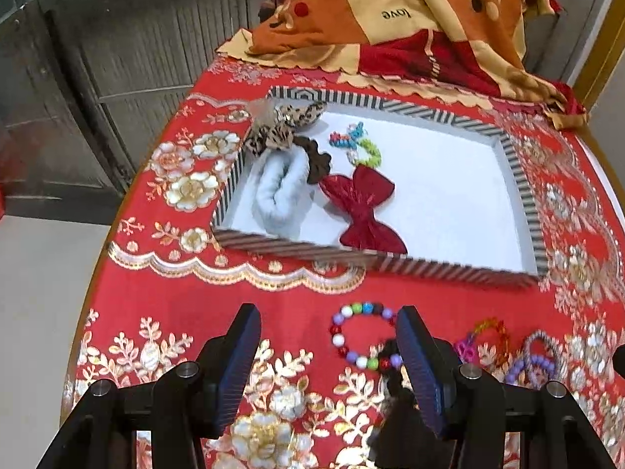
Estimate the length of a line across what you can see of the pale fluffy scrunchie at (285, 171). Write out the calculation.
True size ≈ 3.9 cm
Edge pixels: (258, 184), (301, 192)
Apparent size = √((301 − 258)² + (192 − 184)²) = 44 px
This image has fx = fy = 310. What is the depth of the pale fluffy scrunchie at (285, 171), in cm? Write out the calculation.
Distance from the camera = focal length × true size ÷ apparent size = 310 × 3.9 ÷ 44 = 27.5 cm
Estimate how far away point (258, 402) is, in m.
0.215
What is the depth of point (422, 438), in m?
0.183
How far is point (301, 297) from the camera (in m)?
0.264
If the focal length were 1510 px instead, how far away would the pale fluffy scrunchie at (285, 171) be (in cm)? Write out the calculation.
Distance from the camera = focal length × true size ÷ apparent size = 1510 × 3.9 ÷ 44 = 133.8 cm
